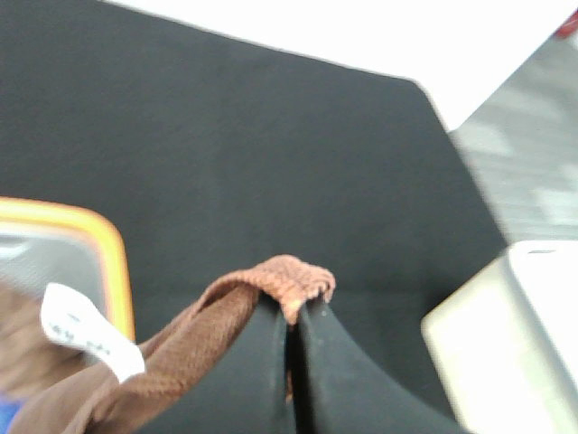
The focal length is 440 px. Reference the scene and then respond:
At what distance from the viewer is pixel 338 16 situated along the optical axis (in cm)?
99.2

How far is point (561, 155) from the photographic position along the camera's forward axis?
2934mm

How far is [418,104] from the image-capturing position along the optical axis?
117.6 centimetres

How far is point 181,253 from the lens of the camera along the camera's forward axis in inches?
24.85

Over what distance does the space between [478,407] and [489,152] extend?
7.296 feet

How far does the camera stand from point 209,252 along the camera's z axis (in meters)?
0.65

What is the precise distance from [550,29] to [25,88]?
129.7 cm

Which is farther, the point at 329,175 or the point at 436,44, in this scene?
the point at 436,44

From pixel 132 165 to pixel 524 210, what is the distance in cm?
226.3

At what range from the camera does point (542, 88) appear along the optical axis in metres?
3.46

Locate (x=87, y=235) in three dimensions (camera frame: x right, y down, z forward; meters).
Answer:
(-0.181, 0.035, 0.405)

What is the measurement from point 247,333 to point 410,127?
1.06m

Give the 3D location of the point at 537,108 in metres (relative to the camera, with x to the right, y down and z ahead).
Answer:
(1.781, -0.627, 3.205)

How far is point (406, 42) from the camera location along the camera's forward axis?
1.12 meters

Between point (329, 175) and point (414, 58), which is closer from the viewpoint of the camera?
point (329, 175)

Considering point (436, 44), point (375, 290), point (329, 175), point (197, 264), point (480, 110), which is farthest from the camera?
point (480, 110)

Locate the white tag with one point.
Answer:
[85, 329]

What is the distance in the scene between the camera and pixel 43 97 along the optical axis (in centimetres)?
69.6
